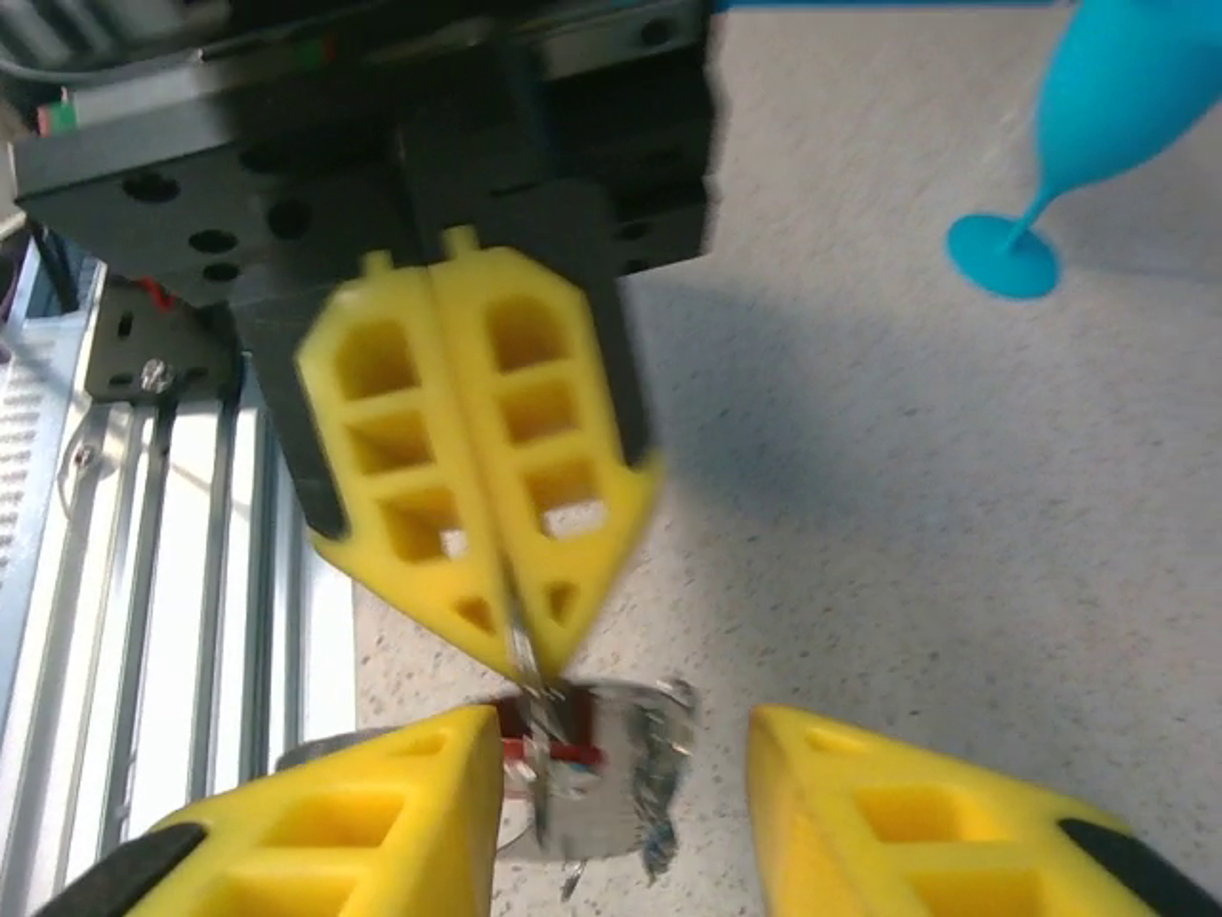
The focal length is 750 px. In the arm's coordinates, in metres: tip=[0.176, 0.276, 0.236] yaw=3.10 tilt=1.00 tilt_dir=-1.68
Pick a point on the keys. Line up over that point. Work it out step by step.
Keys: pixel (543, 784)
Spot straight below the gripper: (605, 776)
Error right in the image ≈ -0.010 m
Error up in the image ≈ -0.001 m
Image right, in the arm's axes = (cos(yaw), sin(yaw)) = (cos(3.10), sin(3.10)) = (-0.999, 0.042)
Image up, in the arm's axes = (-sin(yaw), cos(yaw)) = (-0.042, -0.999)
Move = error right · image right + error up · image up = -0.010 · (-0.999, 0.042) + (-0.001) · (-0.042, -0.999) = (0.010, 0.001) m
Goal = tip + move = (0.176, 0.276) + (0.010, 0.001) = (0.186, 0.277) m
Distance to move = √(0.010² + 0.001²) = 0.010 m
Already lined up (within 0.02 m)? 0.010 < 0.02, so yes
